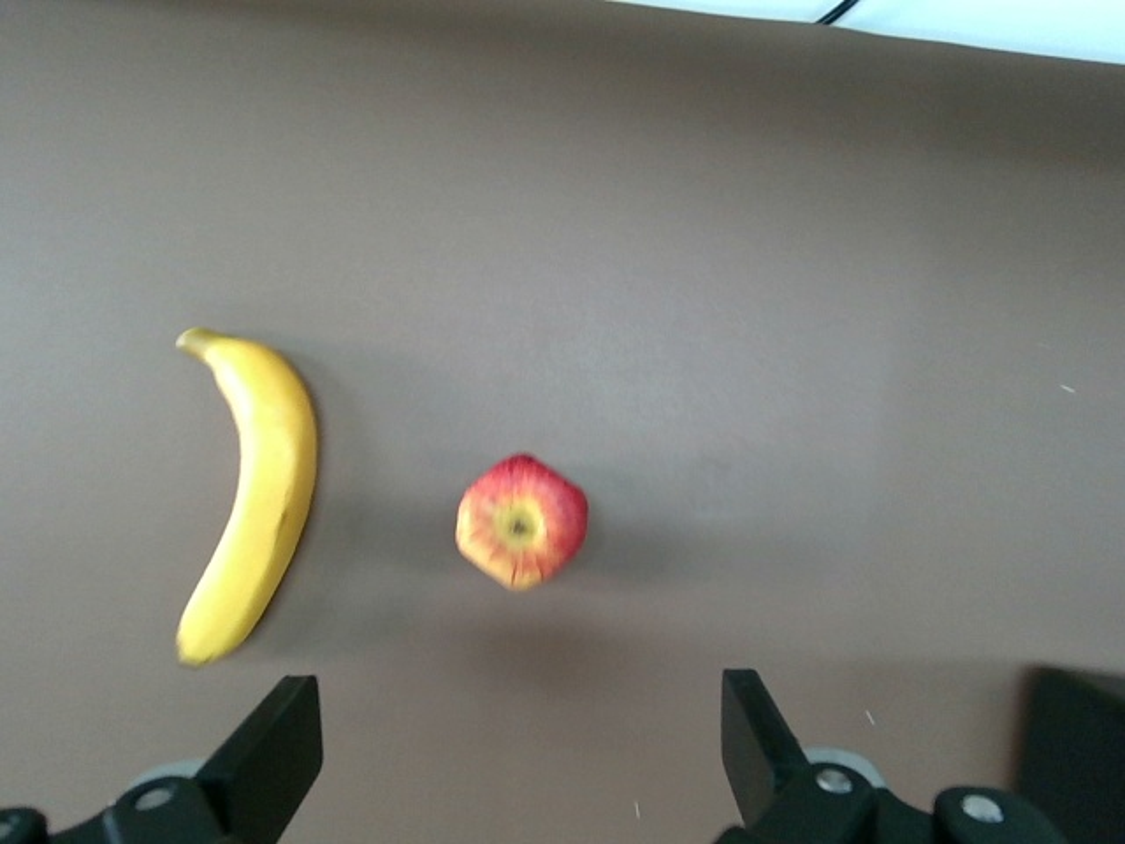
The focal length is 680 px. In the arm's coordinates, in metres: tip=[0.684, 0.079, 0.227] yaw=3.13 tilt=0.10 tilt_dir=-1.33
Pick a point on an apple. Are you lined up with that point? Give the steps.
Apple: at (521, 514)
Going straight down, the gripper lands at: (557, 555)
Offset right in the picture ≈ -0.018 m
Offset up in the picture ≈ 0.022 m
Picture right, in the arm's axes = (cos(yaw), sin(yaw)) = (cos(3.13), sin(3.13)) = (-1.000, 0.012)
Picture up, in the arm's axes = (-sin(yaw), cos(yaw)) = (-0.012, -1.000)
Move = offset right * picture right + offset up * picture up = -0.018 * (-1.000, 0.012) + 0.022 * (-0.012, -1.000) = (0.018, -0.022) m
New position = tip + move = (0.684, 0.079) + (0.018, -0.022) = (0.702, 0.057) m
Length of the move = sqrt(0.018^2 + (-0.022)^2) = 0.028 m
Lined up (within 0.02 m)? 0.028 >= 0.02, so no
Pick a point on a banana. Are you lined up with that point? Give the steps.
Banana: at (259, 385)
Going straight down, the gripper lands at: (557, 555)
Offset right in the picture ≈ -0.165 m
Offset up in the picture ≈ 0.091 m
Picture right, in the arm's axes = (cos(yaw), sin(yaw)) = (cos(3.13), sin(3.13)) = (-1.000, 0.012)
Picture up, in the arm's axes = (-sin(yaw), cos(yaw)) = (-0.012, -1.000)
Move = offset right * picture right + offset up * picture up = -0.165 * (-1.000, 0.012) + 0.091 * (-0.012, -1.000) = (0.164, -0.093) m
New position = tip + move = (0.684, 0.079) + (0.164, -0.093) = (0.848, -0.014) m
Length of the move = sqrt(0.164^2 + (-0.093)^2) = 0.189 m
Lined up (within 0.02 m)? 0.189 >= 0.02, so no
